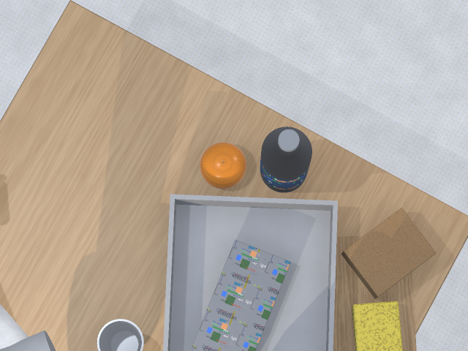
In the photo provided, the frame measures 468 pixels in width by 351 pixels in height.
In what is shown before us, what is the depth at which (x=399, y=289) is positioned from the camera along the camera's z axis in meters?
2.668

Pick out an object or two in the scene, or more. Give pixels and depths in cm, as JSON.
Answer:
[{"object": "box", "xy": [388, 253], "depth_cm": 261.8}]

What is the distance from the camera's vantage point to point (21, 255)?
8.790 ft

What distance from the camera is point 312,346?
2.654 metres

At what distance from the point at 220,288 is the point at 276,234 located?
13.1 cm

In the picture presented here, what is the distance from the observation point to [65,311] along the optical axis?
8.749 ft

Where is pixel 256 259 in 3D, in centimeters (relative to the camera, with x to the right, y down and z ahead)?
(3.5, 13.1, 263.6)

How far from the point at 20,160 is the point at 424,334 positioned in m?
1.024

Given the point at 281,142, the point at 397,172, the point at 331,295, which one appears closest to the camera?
the point at 281,142

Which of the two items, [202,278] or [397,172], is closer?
[202,278]

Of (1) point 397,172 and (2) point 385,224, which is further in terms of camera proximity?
(1) point 397,172

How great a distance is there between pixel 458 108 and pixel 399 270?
864 mm

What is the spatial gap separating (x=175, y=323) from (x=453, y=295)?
2.865ft

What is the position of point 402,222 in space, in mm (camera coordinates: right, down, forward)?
(262, 73, 2624)

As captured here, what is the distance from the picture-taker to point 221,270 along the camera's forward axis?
267.2cm

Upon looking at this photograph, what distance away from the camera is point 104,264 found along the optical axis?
267.7 centimetres

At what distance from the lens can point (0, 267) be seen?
8.783ft

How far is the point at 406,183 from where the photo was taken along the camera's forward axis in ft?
8.831
